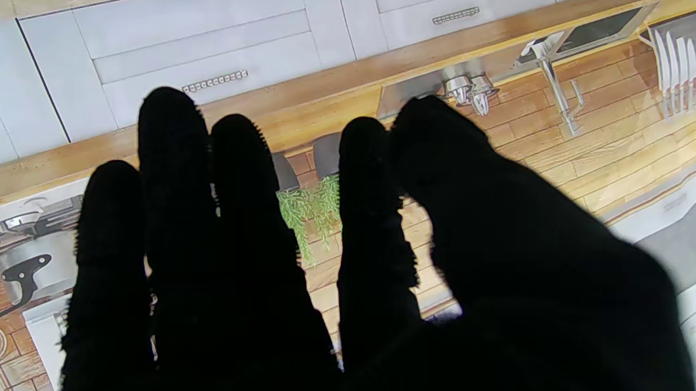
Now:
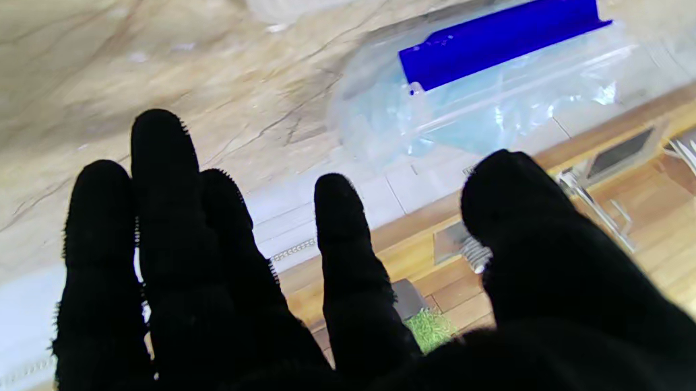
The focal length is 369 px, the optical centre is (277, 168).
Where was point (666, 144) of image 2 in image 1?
[644, 30]
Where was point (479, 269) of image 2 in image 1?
hidden
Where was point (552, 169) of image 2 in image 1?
[526, 35]
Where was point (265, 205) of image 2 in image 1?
[183, 18]
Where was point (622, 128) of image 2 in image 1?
[611, 2]
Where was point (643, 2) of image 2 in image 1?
out of view
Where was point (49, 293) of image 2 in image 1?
out of view
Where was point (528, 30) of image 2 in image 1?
out of view
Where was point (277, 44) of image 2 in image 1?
out of view
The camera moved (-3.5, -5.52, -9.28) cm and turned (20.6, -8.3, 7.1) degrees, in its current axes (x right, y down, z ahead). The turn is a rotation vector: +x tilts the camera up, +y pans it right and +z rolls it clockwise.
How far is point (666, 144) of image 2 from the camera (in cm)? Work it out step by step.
Match in image 1: (644, 30)
Lens distortion: too large to triangulate
Depth ≈ 66.8 cm
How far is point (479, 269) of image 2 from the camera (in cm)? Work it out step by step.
Match in image 1: hidden, so can't triangulate
Depth ≈ 54.7 cm
